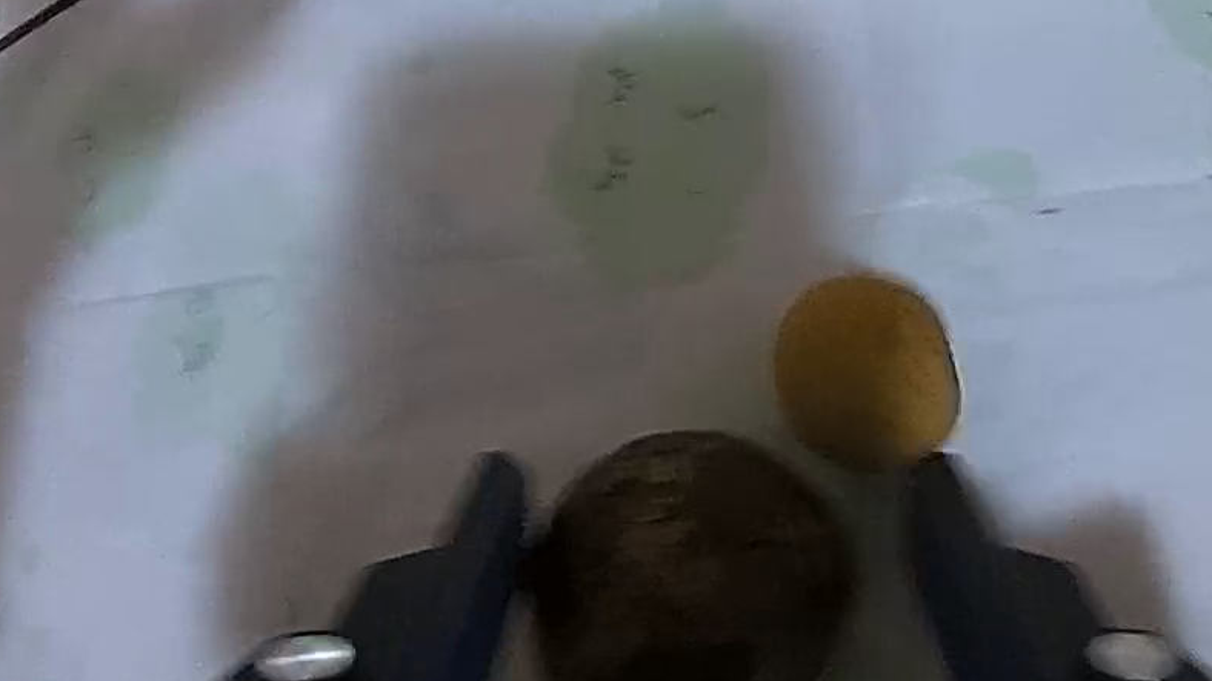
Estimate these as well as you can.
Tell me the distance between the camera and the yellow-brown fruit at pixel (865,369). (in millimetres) Estimated at 119 millimetres.
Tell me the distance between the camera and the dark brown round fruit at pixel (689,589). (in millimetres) Estimated at 102 millimetres.
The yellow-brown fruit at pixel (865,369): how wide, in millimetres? Probably around 24 millimetres.
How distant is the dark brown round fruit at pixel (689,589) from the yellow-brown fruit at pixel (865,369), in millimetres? That's roughly 36 millimetres.
